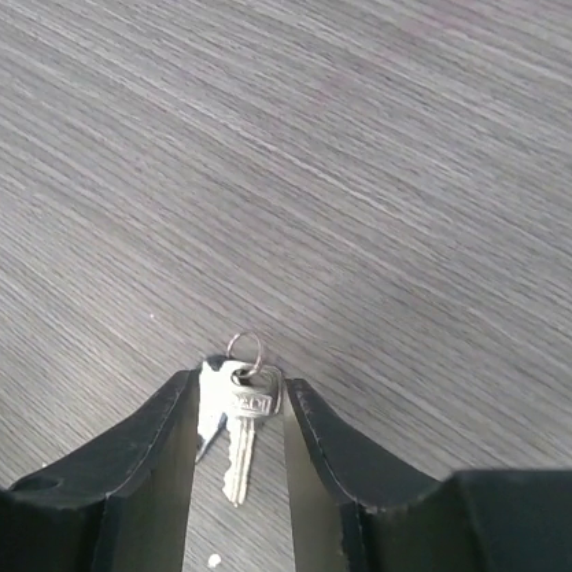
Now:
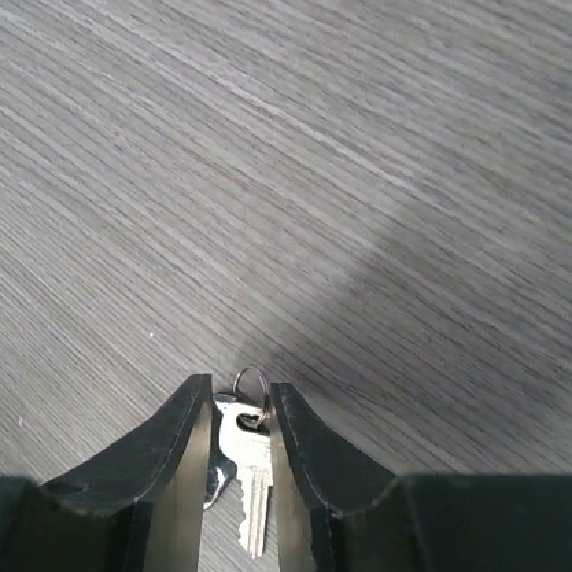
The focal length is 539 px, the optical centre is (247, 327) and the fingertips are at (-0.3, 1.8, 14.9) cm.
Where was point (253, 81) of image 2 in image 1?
[256, 128]
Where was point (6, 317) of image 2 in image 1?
out of view
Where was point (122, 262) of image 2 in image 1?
[130, 257]
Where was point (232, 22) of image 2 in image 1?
[243, 90]
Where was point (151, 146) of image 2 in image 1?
[168, 168]
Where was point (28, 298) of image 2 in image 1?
[23, 293]
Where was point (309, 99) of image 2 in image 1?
[298, 142]
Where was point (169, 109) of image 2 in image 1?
[187, 143]
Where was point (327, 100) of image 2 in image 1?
[310, 143]
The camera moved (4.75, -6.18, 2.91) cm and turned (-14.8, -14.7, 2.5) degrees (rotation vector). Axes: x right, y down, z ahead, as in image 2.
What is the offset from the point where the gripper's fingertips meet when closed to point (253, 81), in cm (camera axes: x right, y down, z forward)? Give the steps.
Match in image 1: (256, 128)
Lens distortion: small
Corrected for the turn = (256, 128) rotated by (14.8, 14.7, -2.5) degrees = (397, -68)
Parallax in y = -68 - 81 = -149 px
Pixels from centre = -68 - 327 = -395 px
Depth = (focal length * move down - pixels from centre * move ahead) / parallax = (539 * (-6.18) - (-395) * 2.91) / (-149) = (-3331.02 - (-1149.45)) / (-149) = -2181.57 / (-149) = 14.6 cm
Right of the camera = (x - centre x) * depth / focal length = (253 - 247) * 14.6 / 539 = 0.2 cm
Down from the camera = (y - centre y) * depth / focal length = (81 - 327) * 14.6 / 539 = -6.7 cm
Offset = (right, down, depth) - fingertips = (0.2, -6.7, 14.6) - (-0.3, 1.8, 14.9) = (0.5, -8.5, -0.3) cm
Between the fingers? no
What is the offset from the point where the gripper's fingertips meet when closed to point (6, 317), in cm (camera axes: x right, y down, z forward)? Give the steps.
Match in image 1: out of view, so can't triangulate
Depth ≈ 21.6 cm
Right of the camera = (x - centre x) * depth / focal length = (6 - 247) * 21.6 / 539 = -9.7 cm
Down from the camera = (y - centre y) * depth / focal length = (317 - 327) * 21.6 / 539 = -0.4 cm
Offset = (right, down, depth) - fingertips = (-9.7, -0.4, 21.6) - (-0.3, 1.8, 14.9) = (-9.4, -2.2, 6.7) cm
Between the fingers? no
